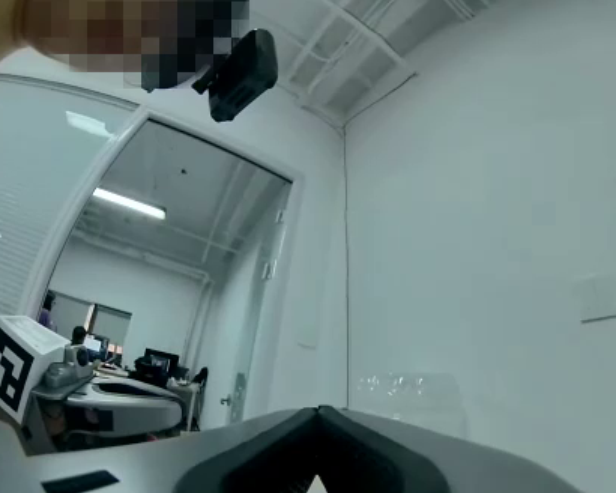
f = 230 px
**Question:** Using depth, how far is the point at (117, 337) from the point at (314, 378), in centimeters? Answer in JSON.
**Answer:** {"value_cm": 438.5}

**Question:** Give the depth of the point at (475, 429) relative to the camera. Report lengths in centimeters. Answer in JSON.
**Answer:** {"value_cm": 34.7}

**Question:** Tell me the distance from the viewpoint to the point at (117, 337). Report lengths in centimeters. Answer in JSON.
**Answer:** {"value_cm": 328.6}

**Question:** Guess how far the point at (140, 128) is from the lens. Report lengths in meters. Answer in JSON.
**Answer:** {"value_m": 1.050}

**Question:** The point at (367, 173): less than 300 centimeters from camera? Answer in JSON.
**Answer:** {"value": true}

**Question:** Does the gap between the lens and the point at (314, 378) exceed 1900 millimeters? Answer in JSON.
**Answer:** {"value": false}

